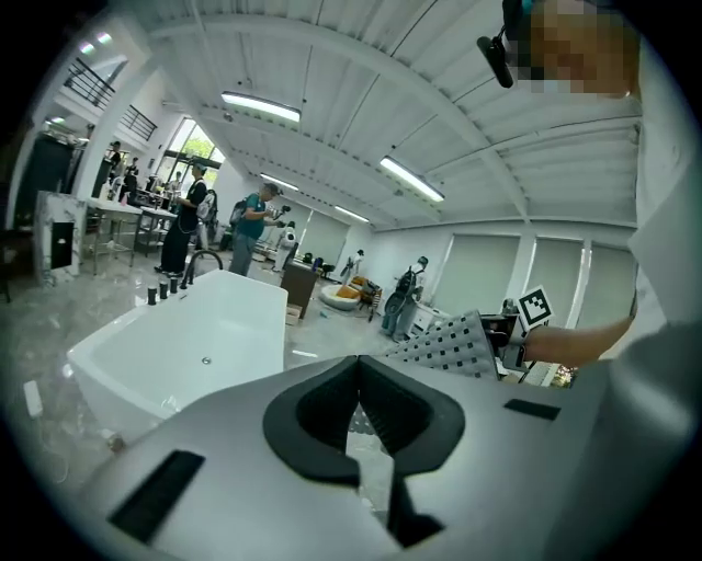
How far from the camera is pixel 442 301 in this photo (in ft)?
10.229

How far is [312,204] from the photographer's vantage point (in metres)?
4.498

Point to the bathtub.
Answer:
[185,340]

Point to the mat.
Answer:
[451, 346]

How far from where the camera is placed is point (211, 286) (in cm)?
102.8

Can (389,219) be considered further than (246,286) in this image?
Yes

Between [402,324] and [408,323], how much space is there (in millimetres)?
122

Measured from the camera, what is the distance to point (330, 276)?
486.8 cm

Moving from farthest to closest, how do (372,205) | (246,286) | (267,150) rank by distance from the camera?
(372,205) → (267,150) → (246,286)

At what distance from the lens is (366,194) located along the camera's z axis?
12.966 feet

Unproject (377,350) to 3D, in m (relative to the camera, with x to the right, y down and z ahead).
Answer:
(0.364, 1.017, 2.238)

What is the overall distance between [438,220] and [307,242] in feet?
11.476

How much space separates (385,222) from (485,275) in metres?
3.037

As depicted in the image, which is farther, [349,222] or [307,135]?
[349,222]

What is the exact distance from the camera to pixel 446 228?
333.4 centimetres

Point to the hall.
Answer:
(221, 226)

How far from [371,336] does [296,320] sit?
47.54 inches

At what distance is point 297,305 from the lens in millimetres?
2278

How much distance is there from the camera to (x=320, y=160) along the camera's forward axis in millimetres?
3064

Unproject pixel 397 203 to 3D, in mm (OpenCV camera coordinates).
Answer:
(1112, -1869, 3783)
